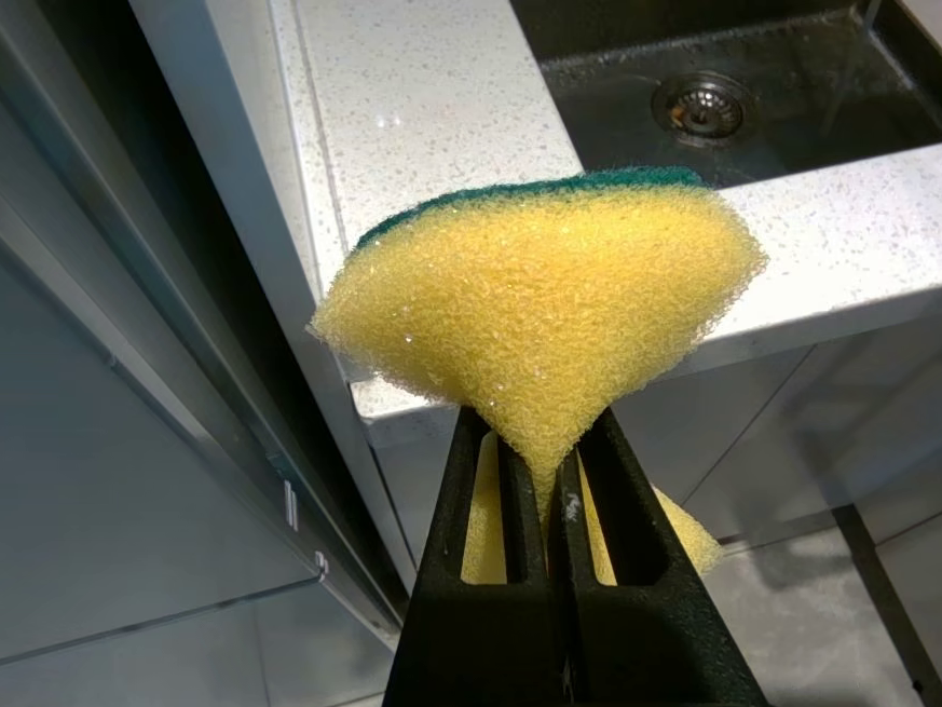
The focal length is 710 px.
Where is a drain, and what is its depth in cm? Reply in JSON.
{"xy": [700, 100], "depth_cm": 74.7}
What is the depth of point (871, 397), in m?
0.60
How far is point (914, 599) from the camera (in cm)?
99.4
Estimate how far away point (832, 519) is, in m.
1.18
